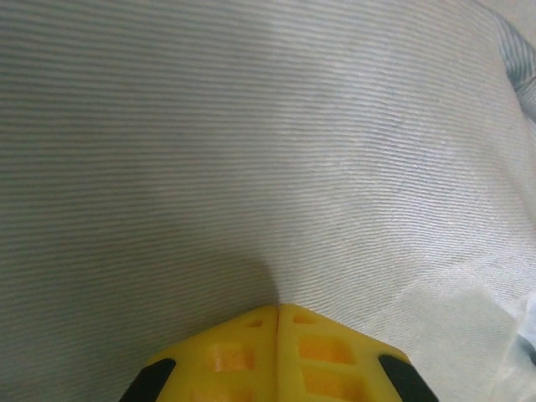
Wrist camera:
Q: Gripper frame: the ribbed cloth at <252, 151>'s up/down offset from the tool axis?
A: Up by 5 centimeters
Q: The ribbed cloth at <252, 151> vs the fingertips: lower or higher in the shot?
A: Higher
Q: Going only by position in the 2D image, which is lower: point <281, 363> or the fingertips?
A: Point <281, 363>
